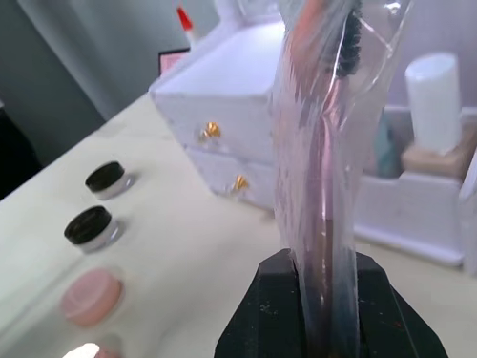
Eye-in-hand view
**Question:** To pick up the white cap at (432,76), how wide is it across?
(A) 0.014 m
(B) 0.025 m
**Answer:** B

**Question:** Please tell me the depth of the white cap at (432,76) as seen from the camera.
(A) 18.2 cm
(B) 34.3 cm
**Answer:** A

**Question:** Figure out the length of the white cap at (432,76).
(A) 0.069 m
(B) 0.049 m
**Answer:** B

